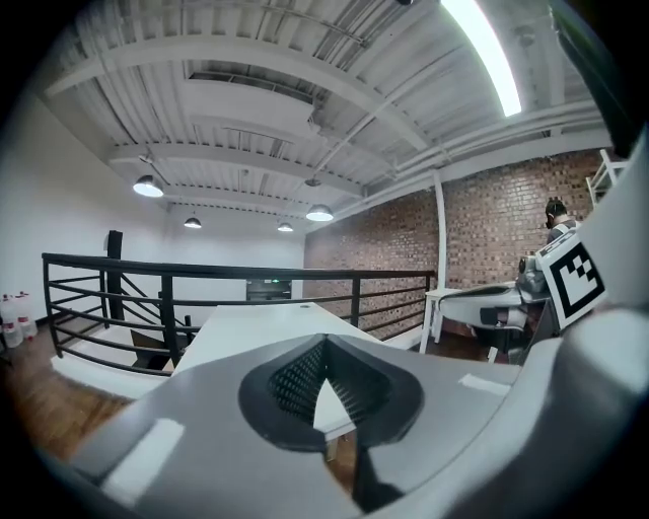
### What depth would a depth sensor at the camera report for the point at <433, 332>?
The point at <433, 332> sits about 6.2 feet away.

### Point to the black railing, then give the depth in feet.
<204, 271>, 2.6 feet

### How far is the point at <430, 252> from me, looking through this camera?
About 7.3 feet.

